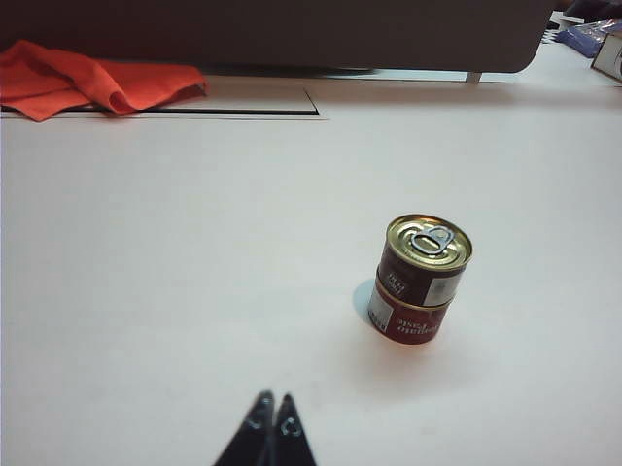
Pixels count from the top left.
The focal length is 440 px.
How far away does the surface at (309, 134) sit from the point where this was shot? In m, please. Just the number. 0.559
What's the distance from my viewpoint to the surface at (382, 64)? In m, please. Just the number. 0.722
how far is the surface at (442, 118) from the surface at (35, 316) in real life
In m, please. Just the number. 0.558
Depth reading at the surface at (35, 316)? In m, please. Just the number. 0.293
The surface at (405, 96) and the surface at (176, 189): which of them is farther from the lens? surface at (405, 96)
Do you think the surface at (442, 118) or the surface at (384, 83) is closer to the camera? surface at (442, 118)
